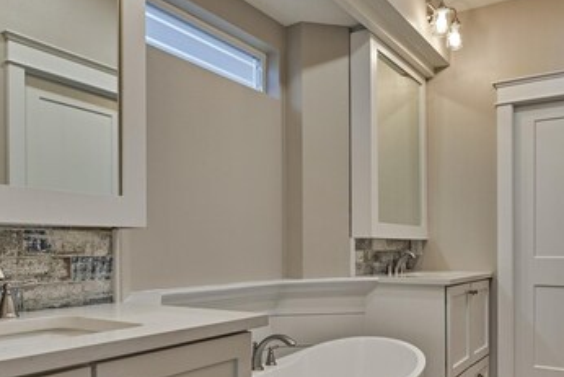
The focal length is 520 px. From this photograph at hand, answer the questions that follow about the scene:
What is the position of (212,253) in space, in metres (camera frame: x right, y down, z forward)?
(-0.32, 0.31, 2.37)

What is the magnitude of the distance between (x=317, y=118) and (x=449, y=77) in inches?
55.6

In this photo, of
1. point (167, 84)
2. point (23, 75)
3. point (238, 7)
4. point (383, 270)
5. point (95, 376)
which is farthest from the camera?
point (383, 270)

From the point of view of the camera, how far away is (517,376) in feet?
11.3

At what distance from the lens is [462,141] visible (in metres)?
3.83

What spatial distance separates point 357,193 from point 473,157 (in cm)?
115

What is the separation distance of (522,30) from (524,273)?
1624 millimetres

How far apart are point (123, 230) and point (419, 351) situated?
1.67 m

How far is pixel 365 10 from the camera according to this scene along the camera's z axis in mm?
2956

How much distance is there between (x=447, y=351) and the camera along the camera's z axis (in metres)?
2.73

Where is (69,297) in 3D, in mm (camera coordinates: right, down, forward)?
(-609, 312, 1424)

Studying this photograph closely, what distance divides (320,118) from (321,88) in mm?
173

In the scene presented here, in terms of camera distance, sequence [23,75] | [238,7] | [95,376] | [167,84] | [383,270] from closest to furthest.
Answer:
1. [95,376]
2. [23,75]
3. [167,84]
4. [238,7]
5. [383,270]

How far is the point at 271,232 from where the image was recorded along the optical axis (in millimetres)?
2811

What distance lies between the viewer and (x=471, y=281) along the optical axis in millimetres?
3153

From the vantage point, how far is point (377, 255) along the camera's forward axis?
334 cm

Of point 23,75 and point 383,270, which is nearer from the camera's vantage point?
point 23,75

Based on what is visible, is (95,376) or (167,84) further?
(167,84)

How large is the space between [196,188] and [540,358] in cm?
262

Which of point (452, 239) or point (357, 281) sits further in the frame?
point (452, 239)

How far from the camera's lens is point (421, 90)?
391 centimetres

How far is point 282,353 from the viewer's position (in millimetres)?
2662

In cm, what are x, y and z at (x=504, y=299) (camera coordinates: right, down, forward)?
(149, 76, 351)
